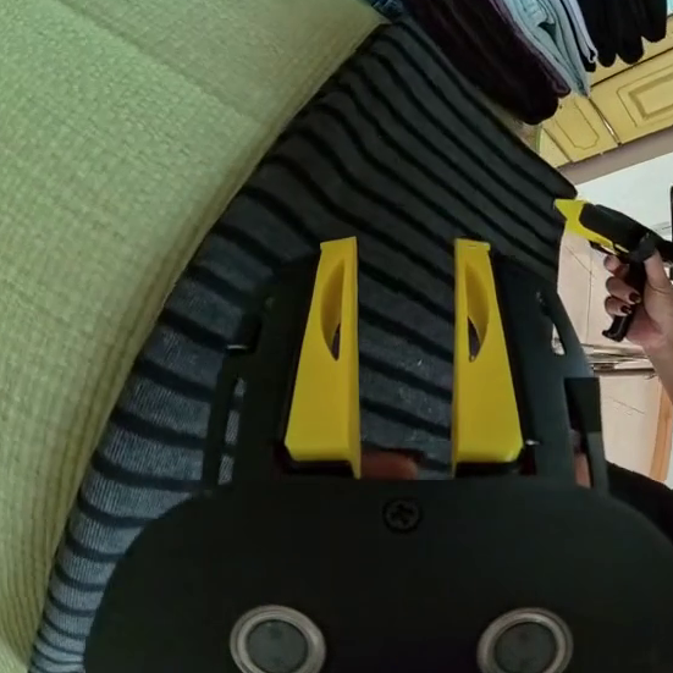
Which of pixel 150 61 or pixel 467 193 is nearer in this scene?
pixel 150 61

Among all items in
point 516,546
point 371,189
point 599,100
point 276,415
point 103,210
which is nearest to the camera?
point 516,546

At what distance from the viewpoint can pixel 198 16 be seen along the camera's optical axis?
0.583 feet

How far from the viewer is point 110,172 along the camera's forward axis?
0.549ft

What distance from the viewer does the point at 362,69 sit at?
0.219m

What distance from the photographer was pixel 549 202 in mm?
306

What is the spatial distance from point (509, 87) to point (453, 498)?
417 mm

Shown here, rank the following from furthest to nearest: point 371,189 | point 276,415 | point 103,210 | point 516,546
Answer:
point 371,189 → point 103,210 → point 276,415 → point 516,546

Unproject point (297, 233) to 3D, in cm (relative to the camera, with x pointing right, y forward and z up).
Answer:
(-2.6, 20.9, 6.3)

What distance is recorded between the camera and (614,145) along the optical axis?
109.4 centimetres

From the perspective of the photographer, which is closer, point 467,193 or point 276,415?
point 276,415

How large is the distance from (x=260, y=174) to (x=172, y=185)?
56mm

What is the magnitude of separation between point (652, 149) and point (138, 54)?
191.1 cm

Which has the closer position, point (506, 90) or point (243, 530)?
point (243, 530)

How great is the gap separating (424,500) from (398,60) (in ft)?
1.029

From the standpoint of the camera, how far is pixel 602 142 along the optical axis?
3.603 ft

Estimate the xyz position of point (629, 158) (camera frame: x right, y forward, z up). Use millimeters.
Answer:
(1425, 1098, 815)

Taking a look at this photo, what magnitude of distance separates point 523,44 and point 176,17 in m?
0.341

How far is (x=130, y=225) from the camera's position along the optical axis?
17.6 cm

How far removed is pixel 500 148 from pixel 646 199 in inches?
75.79

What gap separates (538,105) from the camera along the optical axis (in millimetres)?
296

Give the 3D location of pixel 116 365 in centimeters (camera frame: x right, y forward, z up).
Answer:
(-12.7, 18.3, -2.2)

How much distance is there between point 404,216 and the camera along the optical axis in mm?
247
